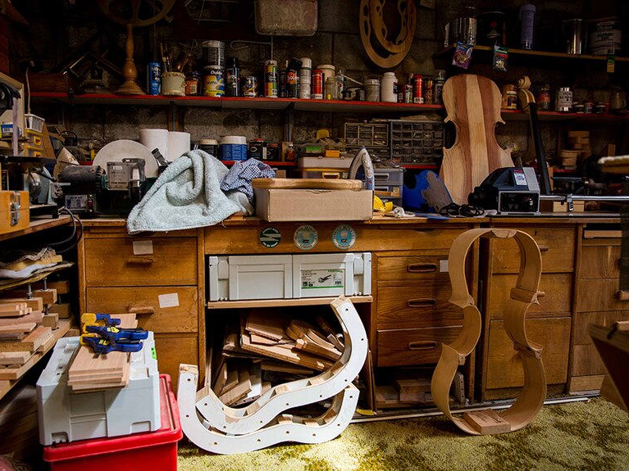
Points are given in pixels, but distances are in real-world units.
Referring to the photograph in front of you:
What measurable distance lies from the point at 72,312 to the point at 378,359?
144 cm

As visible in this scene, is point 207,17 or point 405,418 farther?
point 207,17

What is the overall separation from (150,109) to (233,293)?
1573 mm

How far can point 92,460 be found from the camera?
1571 mm

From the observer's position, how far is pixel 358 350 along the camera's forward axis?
2119 mm

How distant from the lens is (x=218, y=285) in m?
2.21

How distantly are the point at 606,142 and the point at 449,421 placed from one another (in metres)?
2.72

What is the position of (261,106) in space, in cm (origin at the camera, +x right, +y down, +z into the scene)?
(-35, -85, 319)

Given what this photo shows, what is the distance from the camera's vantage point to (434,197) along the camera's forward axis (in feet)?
8.95

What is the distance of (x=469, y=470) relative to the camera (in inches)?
75.1

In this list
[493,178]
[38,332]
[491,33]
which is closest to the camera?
[38,332]

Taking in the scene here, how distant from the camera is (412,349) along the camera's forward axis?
2.42 metres

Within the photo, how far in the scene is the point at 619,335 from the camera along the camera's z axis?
1.12 meters

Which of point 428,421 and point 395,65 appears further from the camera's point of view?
point 395,65

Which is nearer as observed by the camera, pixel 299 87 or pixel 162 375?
pixel 162 375

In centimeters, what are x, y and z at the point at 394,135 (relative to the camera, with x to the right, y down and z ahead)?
(53, -66, 320)

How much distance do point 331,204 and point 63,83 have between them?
1.78 metres

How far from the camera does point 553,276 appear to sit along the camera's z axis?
2509mm

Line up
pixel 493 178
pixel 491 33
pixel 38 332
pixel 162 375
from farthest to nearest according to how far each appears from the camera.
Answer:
pixel 491 33
pixel 493 178
pixel 162 375
pixel 38 332

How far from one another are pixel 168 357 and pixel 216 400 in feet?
1.08

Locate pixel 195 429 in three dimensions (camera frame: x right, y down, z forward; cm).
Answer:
(-48, 79, 195)

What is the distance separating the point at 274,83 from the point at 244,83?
0.18 m

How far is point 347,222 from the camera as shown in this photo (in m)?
2.30
